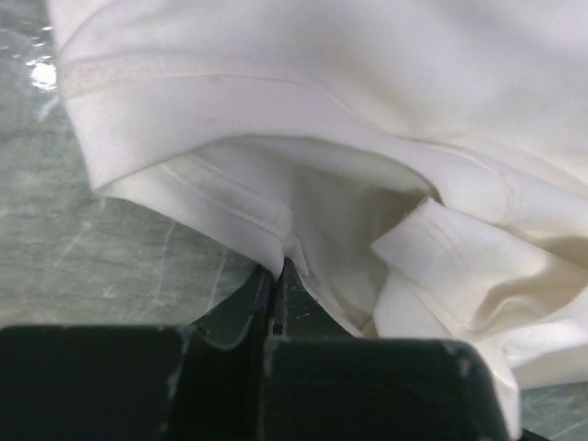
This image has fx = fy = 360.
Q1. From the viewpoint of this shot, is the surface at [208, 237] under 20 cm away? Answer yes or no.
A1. yes

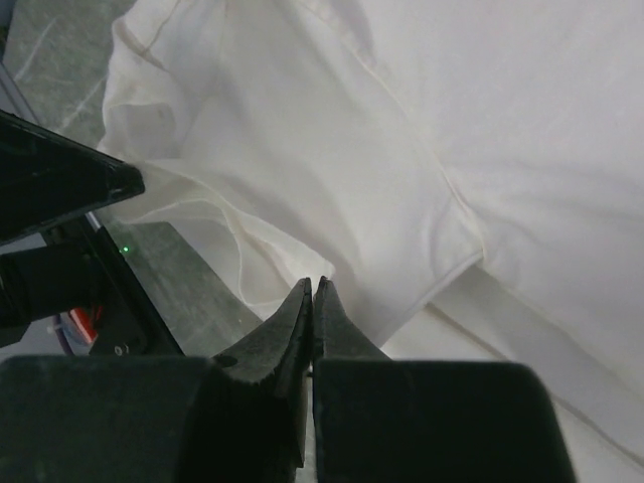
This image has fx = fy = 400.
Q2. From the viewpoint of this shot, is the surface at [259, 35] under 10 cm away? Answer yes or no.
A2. no

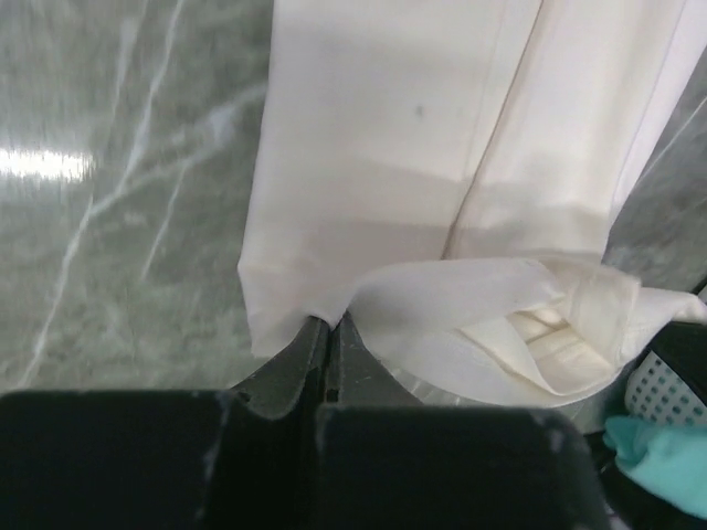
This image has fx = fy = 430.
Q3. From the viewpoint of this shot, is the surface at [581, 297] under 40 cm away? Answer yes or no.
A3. yes

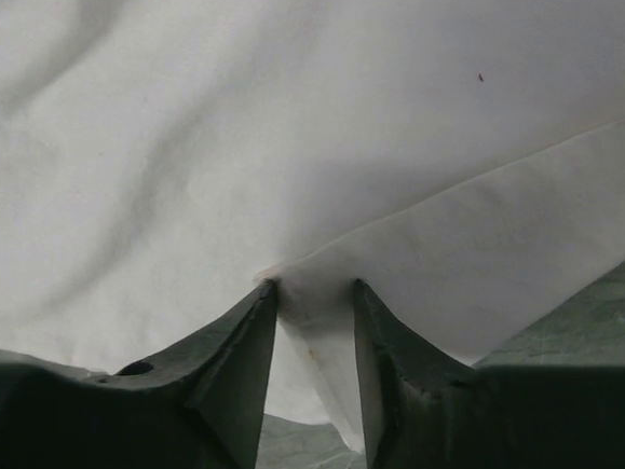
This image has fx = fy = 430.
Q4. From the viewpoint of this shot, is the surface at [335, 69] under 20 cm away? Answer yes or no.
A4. yes

